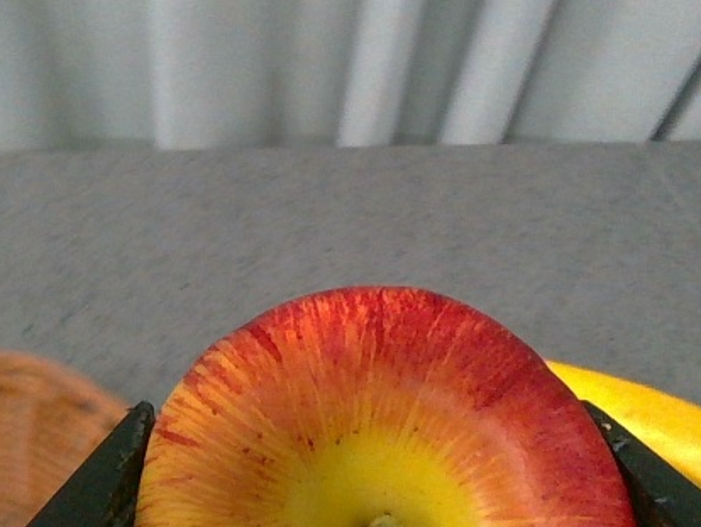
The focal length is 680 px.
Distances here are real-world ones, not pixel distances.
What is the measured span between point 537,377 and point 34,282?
316 mm

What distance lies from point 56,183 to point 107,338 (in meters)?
0.123

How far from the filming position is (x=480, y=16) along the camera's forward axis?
16.97 inches

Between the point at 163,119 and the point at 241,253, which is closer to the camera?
the point at 241,253

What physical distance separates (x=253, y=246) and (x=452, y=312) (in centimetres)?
30.6

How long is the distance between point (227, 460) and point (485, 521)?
29 mm

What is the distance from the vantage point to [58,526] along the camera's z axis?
0.223ft

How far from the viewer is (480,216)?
436 millimetres

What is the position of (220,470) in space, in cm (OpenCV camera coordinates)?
(-1.5, 2.3, 7.4)

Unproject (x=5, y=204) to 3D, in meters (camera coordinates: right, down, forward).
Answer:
(-0.198, -0.034, 0.373)

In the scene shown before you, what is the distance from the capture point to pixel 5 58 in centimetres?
37.8

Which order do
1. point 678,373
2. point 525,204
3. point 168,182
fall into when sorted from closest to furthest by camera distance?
point 678,373
point 168,182
point 525,204

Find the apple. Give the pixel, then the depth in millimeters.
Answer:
(385, 519), 77 millimeters

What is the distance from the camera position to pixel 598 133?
1.679ft

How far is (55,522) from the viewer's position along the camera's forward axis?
0.225ft

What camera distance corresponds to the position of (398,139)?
0.485 metres

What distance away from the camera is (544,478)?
7.6 centimetres

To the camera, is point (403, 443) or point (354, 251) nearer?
point (403, 443)
